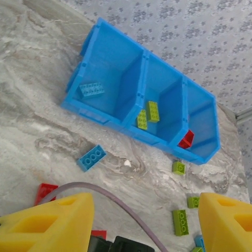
Input: Compared to 11 in, is the far-edge bin at <99, 111> wider?
Output: no
